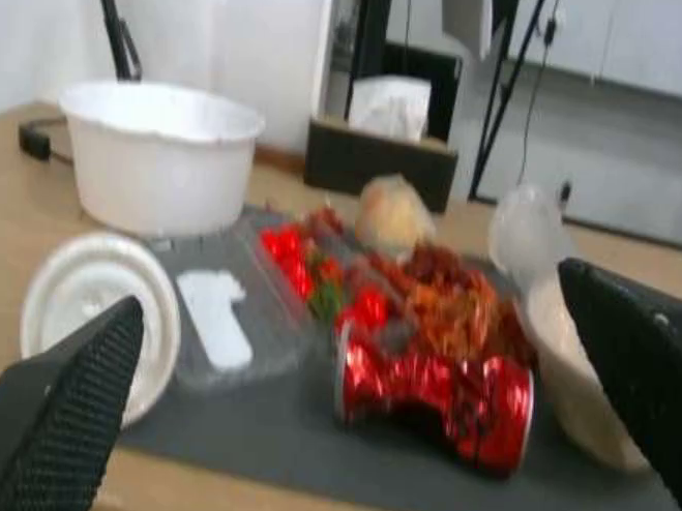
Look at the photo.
How far away does the point at (x=305, y=327) sit from the point where this was shot in centimeters? Just the number. 37.7
Give me the difference in range between the point at (x=579, y=96) and the point at (x=308, y=287), the first being farther. Use centimeters. Just the number. 242.8
depth of the point at (x=384, y=133)
Use centimeters. Just the number. 77.8
If I'm looking through this camera, how far away is the point at (x=584, y=413) in centimeters? Just the number. 35.1
Quick one: depth of the point at (x=574, y=97) in centimeters? Just the number. 286.8
is the point at (x=386, y=434) further away than 20 cm from cam
(yes/no) yes
